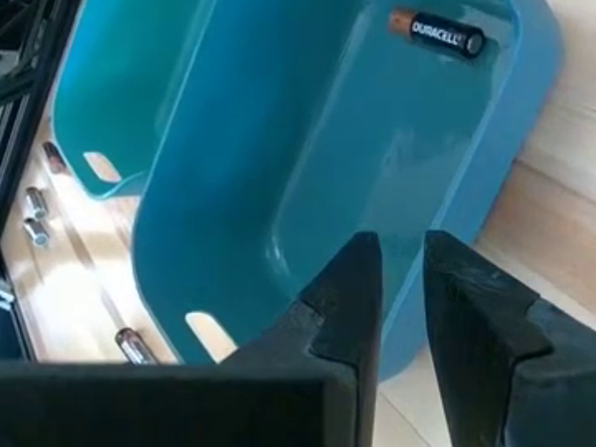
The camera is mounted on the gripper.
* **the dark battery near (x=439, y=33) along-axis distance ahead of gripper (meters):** 0.150
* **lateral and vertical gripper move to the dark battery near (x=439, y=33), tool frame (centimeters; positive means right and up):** (+3.0, +2.7)
